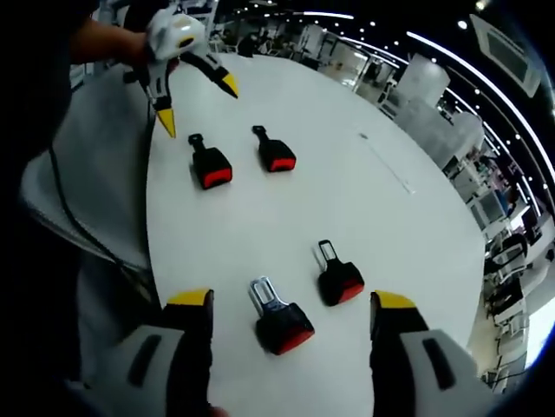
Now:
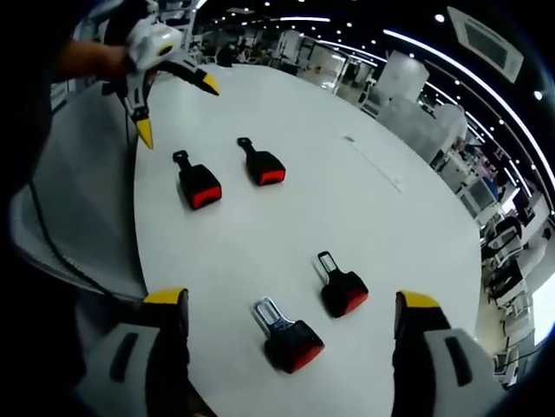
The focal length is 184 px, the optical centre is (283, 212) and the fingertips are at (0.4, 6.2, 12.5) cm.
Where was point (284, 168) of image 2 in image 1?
[294, 157]
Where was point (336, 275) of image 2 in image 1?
[335, 264]
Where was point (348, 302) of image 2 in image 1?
[343, 292]
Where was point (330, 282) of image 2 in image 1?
[328, 270]
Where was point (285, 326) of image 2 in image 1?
[278, 307]
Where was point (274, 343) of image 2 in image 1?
[266, 323]
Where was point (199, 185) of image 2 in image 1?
[211, 166]
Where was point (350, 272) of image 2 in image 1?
[349, 262]
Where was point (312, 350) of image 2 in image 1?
[302, 334]
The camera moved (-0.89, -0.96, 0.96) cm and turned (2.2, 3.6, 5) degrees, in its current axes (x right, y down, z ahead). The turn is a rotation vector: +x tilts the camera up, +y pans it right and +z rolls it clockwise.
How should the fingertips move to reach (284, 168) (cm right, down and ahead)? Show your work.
In image 1: (294, 157)
Lens distortion: small
Without the rotation = (294, 157) rotated by (-2.2, -3.6, -5) degrees = (278, 164)
Disparity in x = 278 − 284 = -6 px, too small to triangulate
Depth ≈ 30.1 cm
Right of the camera = (x − centre x) × depth ÷ focal length = (284 − 283) × 30.1 ÷ 184 = 0.2 cm
Down from the camera = (y − centre y) × depth ÷ focal length = (168 − 212) × 30.1 ÷ 184 = -7.2 cm
Offset = (right, down, depth) − fingertips = (0.2, -7.2, 30.1) − (0.4, 6.2, 12.5) = (-0.2, -13.4, 17.6) cm
Between the fingers? no
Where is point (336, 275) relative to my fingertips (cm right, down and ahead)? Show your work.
In image 1: (335, 264)
Lens distortion: small
Without the rotation = (335, 264) rotated by (-2.2, -3.6, -5) degrees = (328, 267)
Disparity in x = 328 − 336 = -8 px, too small to triangulate
Depth ≈ 21.8 cm
Right of the camera ≈ 6.8 cm
Down from the camera ≈ 8.0 cm
Offset = (right, down, depth) − fingertips = (6.8, 8.0, 21.8) − (0.4, 6.2, 12.5) = (6.4, 1.8, 9.3) cm
Between the fingers? no
